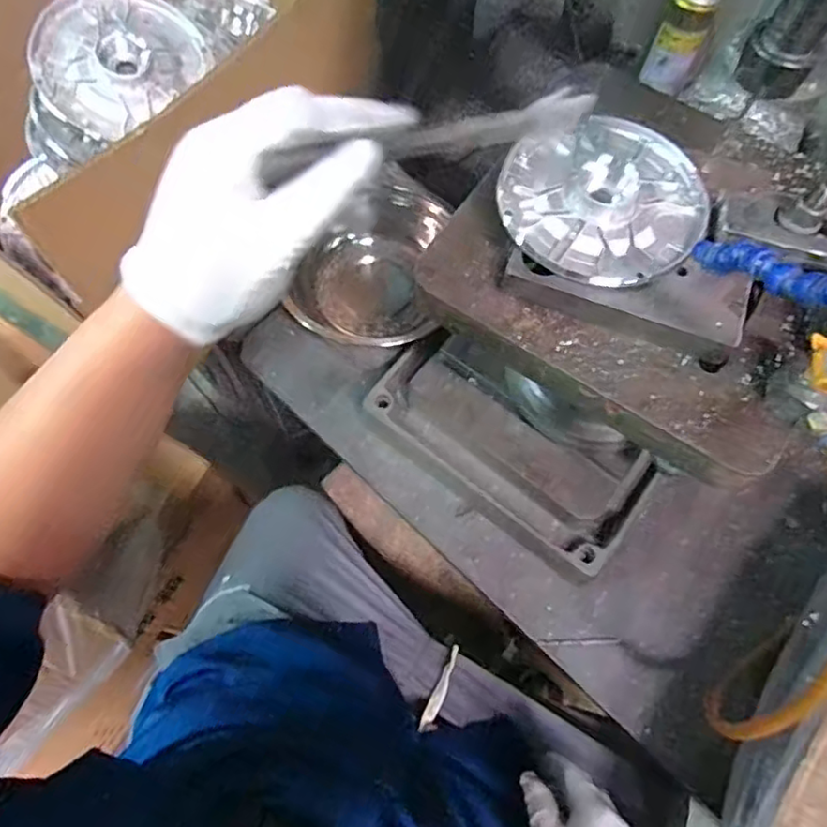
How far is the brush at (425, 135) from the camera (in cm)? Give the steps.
Edge pixels: (258, 167), (592, 107)
Actual span across the line of sight ≈ 16.2 cm
Span in pixels = sqrt((592 - 258)^2 + (167 - 107)^2) = 339 px
Focal length ≈ 620 px
Depth = focal length * actual span / span in pixels = 620 * 16.2 / 339 = 29.6 cm
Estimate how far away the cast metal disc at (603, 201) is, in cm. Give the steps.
Edge pixels: (496, 201), (709, 201)
Actual span across the line of sight ≈ 14.3 cm
Span in pixels = 709 - 496 = 213 px
Depth = focal length * actual span / span in pixels = 620 * 14.3 / 213 = 41.6 cm
